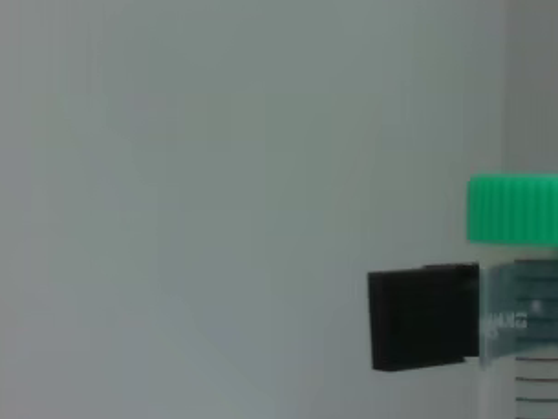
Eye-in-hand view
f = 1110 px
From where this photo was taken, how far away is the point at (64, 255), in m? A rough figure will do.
0.56 meters
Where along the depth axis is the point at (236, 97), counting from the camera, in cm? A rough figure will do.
70 centimeters
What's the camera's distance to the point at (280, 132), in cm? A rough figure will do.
76 centimeters
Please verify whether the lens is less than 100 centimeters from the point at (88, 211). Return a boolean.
true
